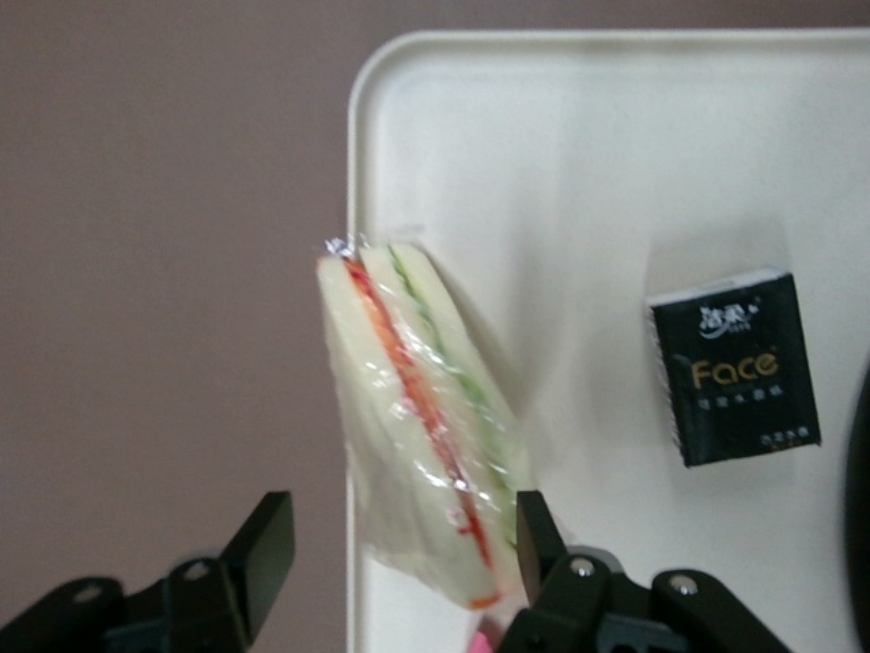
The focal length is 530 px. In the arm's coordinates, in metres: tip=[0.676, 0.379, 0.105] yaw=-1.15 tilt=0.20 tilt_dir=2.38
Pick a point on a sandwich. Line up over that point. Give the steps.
Sandwich: at (416, 436)
Going straight down, the gripper lands at: (431, 457)
Error right in the picture: about -0.006 m
Error up in the picture: about 0.007 m
Picture right, in the arm's axes = (cos(yaw), sin(yaw)) = (cos(-1.15), sin(-1.15)) = (0.408, -0.913)
Picture up, in the arm's axes = (-sin(yaw), cos(yaw)) = (0.913, 0.408)
Move = error right * picture right + error up * picture up = -0.006 * (0.408, -0.913) + 0.007 * (0.913, 0.408) = (0.004, 0.008) m
Goal = tip + move = (0.676, 0.379) + (0.004, 0.008) = (0.680, 0.387) m
Distance to move = sqrt(0.004^2 + 0.008^2) = 0.009 m
Lined up before moving (within 0.02 m)? 0.009 < 0.02, so yes
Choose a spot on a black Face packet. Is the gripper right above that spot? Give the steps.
Black Face packet: at (734, 365)
Going straight down, the gripper lands at: (431, 457)
Error right in the picture: about 0.112 m
Error up in the picture: about 0.025 m
Picture right, in the arm's axes = (cos(yaw), sin(yaw)) = (cos(-1.15), sin(-1.15)) = (0.408, -0.913)
Picture up, in the arm's axes = (-sin(yaw), cos(yaw)) = (0.913, 0.408)
Move = error right * picture right + error up * picture up = 0.112 * (0.408, -0.913) + 0.025 * (0.913, 0.408) = (0.069, -0.092) m
Goal = tip + move = (0.676, 0.379) + (0.069, -0.092) = (0.745, 0.287) m
Distance to move = sqrt(0.069^2 + (-0.092)^2) = 0.115 m
Lined up (within 0.02 m)? 0.115 >= 0.02, so no
